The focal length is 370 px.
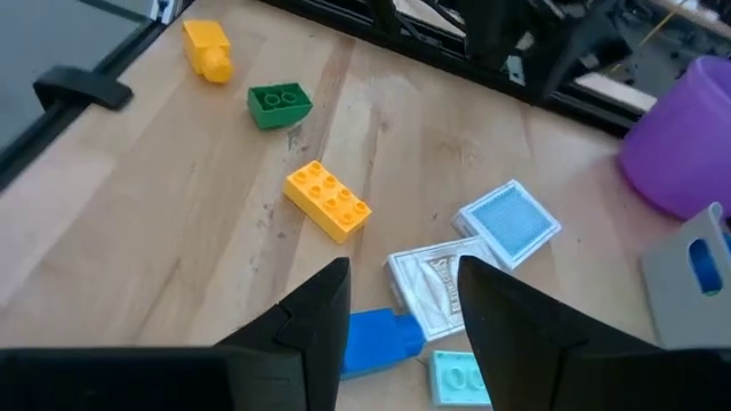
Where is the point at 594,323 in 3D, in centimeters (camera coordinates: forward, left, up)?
(6.5, -4.0, -2.1)

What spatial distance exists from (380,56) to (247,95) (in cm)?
19.1

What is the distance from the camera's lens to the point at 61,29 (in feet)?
1.04

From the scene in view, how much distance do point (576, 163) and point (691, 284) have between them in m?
0.19

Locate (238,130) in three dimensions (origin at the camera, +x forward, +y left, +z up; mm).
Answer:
(316, 111, 65)

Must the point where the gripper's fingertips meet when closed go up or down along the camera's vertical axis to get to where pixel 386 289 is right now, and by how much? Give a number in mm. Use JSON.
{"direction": "down", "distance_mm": 43}

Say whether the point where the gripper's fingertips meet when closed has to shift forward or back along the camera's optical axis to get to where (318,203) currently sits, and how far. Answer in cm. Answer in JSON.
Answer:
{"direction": "forward", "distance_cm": 16.5}

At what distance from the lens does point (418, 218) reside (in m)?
0.32

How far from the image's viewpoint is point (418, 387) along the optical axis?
238 millimetres

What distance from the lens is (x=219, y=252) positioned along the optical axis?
24.8 cm

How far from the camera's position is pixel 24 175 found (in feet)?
0.78

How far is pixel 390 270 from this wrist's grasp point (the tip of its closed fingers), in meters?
0.16

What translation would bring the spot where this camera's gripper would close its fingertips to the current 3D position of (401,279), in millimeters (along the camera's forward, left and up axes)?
(150, -13, -32)

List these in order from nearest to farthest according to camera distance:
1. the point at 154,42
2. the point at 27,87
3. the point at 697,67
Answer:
the point at 27,87, the point at 154,42, the point at 697,67

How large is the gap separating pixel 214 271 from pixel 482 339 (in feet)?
0.66

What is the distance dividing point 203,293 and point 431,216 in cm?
19.2

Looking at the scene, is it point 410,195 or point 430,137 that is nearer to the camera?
point 410,195

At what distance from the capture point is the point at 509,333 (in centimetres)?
7.4

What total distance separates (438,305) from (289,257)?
10.9 centimetres

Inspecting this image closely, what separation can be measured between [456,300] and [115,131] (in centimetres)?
28.2

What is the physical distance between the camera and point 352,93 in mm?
397

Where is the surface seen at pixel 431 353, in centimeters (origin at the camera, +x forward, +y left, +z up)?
(24.8, -4.2, -9.9)

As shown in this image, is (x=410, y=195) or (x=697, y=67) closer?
(x=410, y=195)

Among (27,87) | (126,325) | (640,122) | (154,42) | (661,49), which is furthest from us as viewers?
(661,49)

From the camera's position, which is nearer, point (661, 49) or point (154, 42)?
point (154, 42)

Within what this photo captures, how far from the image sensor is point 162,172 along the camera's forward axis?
269 millimetres

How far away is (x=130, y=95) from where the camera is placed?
29.7cm
